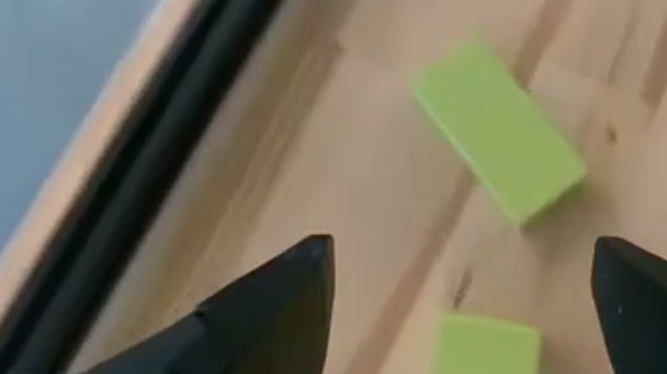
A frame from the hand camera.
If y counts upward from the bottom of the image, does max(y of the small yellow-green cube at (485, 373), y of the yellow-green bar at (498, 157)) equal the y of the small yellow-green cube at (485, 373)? no
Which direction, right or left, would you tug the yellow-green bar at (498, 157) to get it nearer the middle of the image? left
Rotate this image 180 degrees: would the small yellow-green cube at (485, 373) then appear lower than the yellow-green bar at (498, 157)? no
